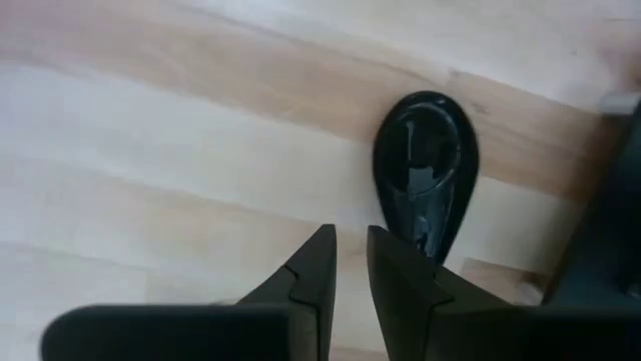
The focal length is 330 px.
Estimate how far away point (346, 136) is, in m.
0.153
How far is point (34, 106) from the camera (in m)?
0.138
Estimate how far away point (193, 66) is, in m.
0.140
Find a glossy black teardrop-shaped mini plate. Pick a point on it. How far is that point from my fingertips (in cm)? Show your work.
Where the fingertips would meet: at (354, 237), depth ≈ 10.9 cm
Glossy black teardrop-shaped mini plate: at (422, 164), depth ≈ 14.7 cm
Forward = object depth - fingertip depth = 14.7 - 10.9 = 3.8 cm
Right of the fingertips ≈ 3.4 cm
Down from the fingertips ≈ -2.6 cm
Total distance = √(forward² + right² + down²) = √(3.8² + 3.4² + (-2.6)²) = 5.7 cm
